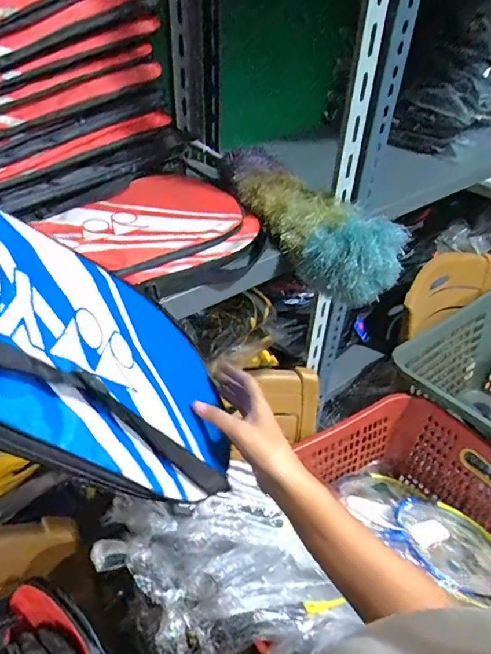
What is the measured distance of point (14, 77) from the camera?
1.827ft

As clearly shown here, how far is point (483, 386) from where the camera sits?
56.63 inches

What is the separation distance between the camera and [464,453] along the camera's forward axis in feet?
3.04

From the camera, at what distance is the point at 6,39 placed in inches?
21.02

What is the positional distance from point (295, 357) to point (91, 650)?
684 millimetres

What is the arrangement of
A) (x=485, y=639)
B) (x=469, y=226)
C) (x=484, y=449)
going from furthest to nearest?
1. (x=469, y=226)
2. (x=484, y=449)
3. (x=485, y=639)

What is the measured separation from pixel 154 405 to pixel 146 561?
267 mm

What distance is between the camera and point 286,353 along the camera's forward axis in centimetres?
102.1

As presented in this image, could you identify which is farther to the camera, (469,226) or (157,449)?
(469,226)

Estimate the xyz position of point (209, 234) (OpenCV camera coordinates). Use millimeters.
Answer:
(-48, -123, 596)

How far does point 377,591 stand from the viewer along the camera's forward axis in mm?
393

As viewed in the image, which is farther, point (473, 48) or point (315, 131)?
point (473, 48)

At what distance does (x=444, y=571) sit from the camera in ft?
2.48

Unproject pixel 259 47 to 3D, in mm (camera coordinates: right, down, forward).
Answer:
(24, -485, 773)

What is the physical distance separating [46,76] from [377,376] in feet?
3.84

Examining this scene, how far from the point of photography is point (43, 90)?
1.952ft

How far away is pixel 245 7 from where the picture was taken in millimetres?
747

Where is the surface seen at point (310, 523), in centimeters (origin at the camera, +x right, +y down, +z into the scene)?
(6.1, 18.3, 41.5)

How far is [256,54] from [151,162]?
27.5 centimetres

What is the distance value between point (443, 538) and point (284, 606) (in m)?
0.40

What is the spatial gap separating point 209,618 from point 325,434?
48.3 centimetres

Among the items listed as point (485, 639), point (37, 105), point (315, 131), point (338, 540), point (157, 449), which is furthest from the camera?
point (315, 131)

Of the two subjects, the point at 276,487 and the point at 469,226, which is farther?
the point at 469,226
